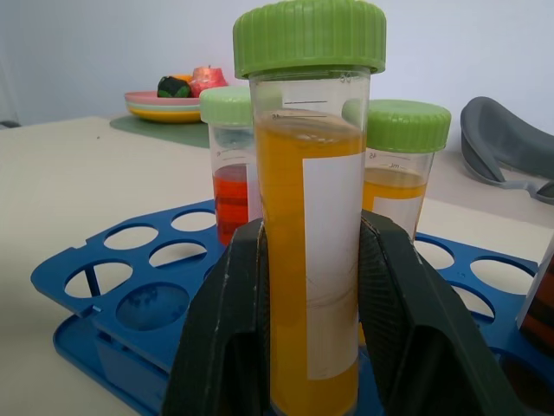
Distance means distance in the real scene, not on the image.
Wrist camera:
<question>What is the Euclidean distance between the spot at x=357, y=59 and the spot at x=193, y=238?</question>
<answer>133 millimetres</answer>
<question>For the spot at x=476, y=189 and the spot at x=359, y=27, whose distance to the camera is larger?</question>
<answer>the spot at x=476, y=189</answer>
<question>Is the spot at x=217, y=82 at a shallower depth than the spot at x=335, y=308? Reply YES or NO.</question>
<answer>NO</answer>
